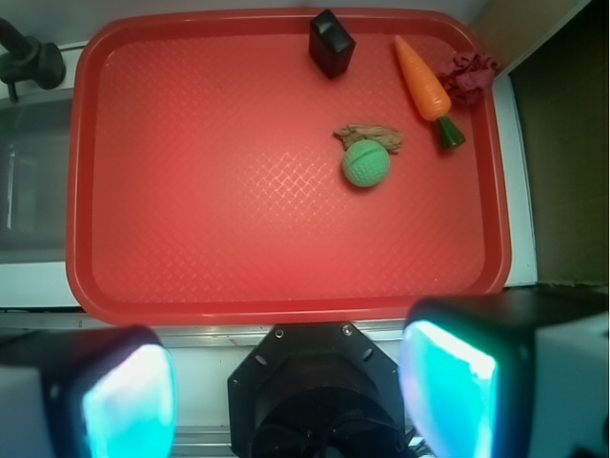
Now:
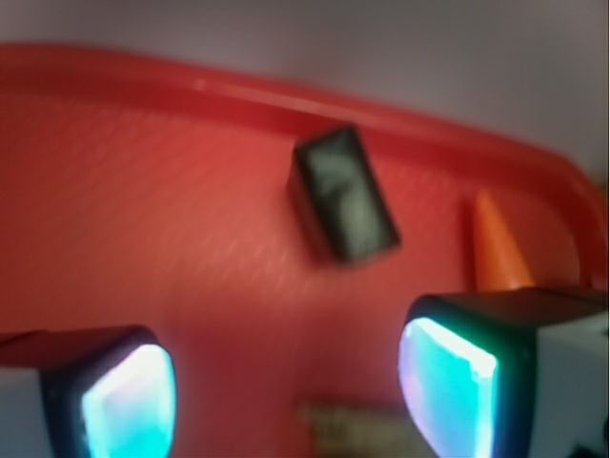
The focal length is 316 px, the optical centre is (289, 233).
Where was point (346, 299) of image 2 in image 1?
[344, 93]
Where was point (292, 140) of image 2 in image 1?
[306, 32]
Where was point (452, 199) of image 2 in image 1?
[386, 44]
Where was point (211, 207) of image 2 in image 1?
[277, 66]
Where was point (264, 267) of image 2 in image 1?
[306, 86]
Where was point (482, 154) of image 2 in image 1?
[394, 19]
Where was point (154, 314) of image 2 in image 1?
[264, 112]
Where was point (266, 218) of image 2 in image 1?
[302, 66]
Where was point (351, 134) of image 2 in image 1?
[329, 12]
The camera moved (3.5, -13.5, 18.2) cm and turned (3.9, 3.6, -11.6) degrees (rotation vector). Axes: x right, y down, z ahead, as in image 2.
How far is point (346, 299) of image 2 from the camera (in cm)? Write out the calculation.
Same point in image 1: (344, 93)
Lens distortion: small
Corrected for the turn = (344, 93) rotated by (-3.9, -3.6, 11.6) degrees = (347, 131)
Disparity in y = 131 - 299 = -168 px
Pixels from centre = 131 - 233 = -102 px
Depth = (focal length * move down - pixels from centre * move ahead) / disparity = (316 * (-13.5) - (-102) * 18.2) / (-168) = (-4266 - (-1856.4)) / (-168) = -2409.6 / (-168) = 14.3 cm
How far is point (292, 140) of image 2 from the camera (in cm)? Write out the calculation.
Same point in image 1: (306, 32)
Lens distortion: too large to triangulate
Depth ~ 14.7 cm
